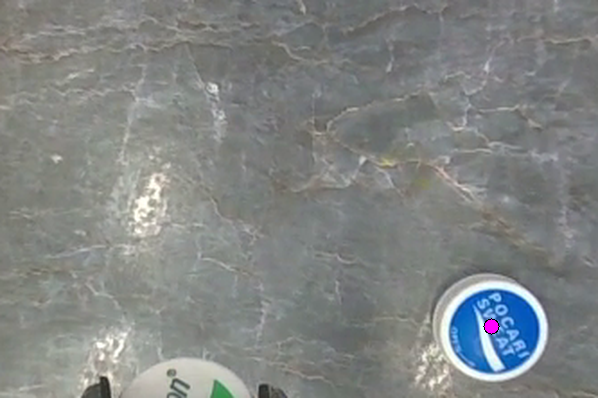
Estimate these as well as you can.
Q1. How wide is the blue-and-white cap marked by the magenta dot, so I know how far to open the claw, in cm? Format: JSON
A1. {"estimate_cm": 3.1}

